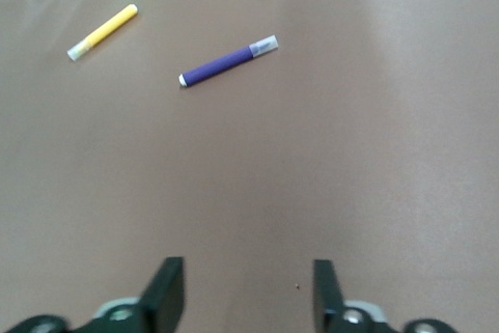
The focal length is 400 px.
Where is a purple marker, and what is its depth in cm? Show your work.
Location: (267, 45)
Edge pixels: (179, 82), (276, 41)
Apparent size = √((276 - 179)² + (82 - 41)²) = 105 px
Actual size ≈ 13.1 cm
Distance from the camera = focal length · actual size / apparent size = 400 · 13.1 / 105 = 49.9 cm
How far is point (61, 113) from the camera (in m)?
0.53
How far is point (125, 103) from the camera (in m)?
0.51
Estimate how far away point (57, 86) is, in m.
0.57
